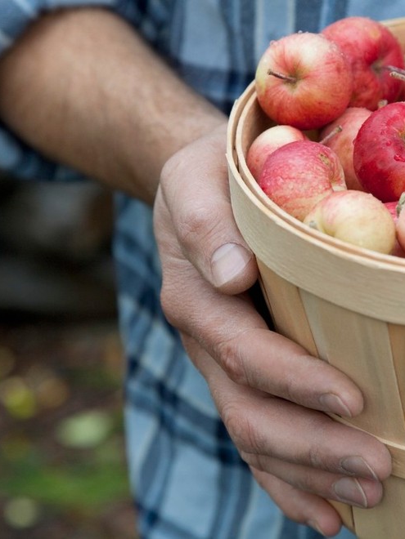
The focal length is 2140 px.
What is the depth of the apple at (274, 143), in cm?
88.8
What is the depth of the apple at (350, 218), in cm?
83.0
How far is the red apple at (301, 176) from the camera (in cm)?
86.1
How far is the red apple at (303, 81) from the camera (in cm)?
90.0
